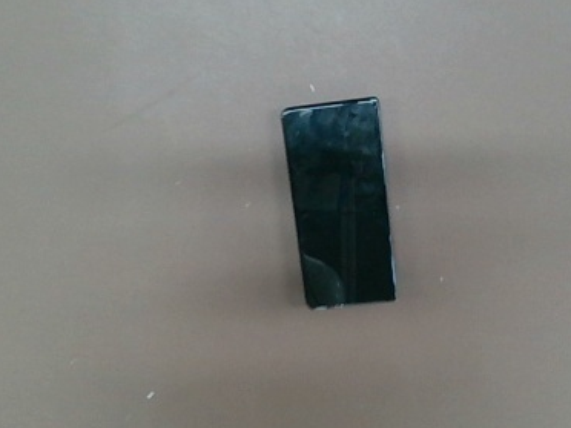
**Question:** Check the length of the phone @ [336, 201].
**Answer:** It comes to about 0.156 metres.

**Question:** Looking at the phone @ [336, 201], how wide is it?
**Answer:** Just about 0.072 metres.

